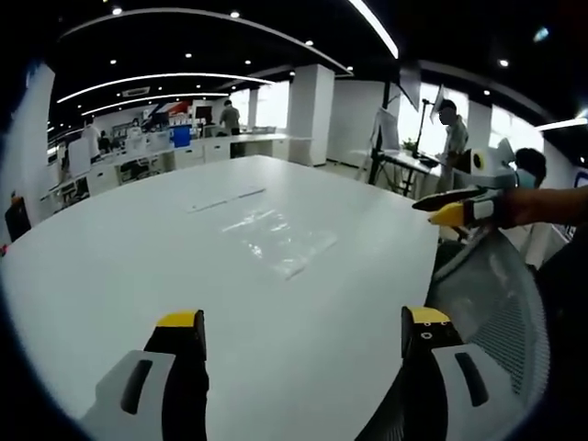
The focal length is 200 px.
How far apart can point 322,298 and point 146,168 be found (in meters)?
4.256

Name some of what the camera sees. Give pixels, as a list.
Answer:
- clear resealable bag [276, 234]

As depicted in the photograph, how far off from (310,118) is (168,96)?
185.18 inches

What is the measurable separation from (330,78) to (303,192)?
4.746 m

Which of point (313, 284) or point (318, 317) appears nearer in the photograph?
point (318, 317)

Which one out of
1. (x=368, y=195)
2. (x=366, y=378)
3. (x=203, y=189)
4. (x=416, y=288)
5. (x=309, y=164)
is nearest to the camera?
(x=366, y=378)

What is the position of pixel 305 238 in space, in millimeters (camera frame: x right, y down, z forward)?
(12, 37, 422)

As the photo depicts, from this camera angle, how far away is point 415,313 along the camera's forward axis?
0.090 metres

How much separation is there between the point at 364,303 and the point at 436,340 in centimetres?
22.4

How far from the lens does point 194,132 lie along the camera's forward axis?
4.210 metres

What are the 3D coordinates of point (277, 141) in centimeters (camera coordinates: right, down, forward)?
(-38.9, -136.8, 311.4)

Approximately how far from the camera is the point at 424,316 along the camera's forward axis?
0.084 m

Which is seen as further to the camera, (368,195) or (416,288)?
(368,195)

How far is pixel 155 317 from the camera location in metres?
0.197

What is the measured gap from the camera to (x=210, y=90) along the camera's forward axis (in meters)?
5.160

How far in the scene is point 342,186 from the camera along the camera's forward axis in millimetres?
791

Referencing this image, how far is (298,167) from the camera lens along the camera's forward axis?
1.030 meters

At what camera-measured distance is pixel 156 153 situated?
161.5 cm
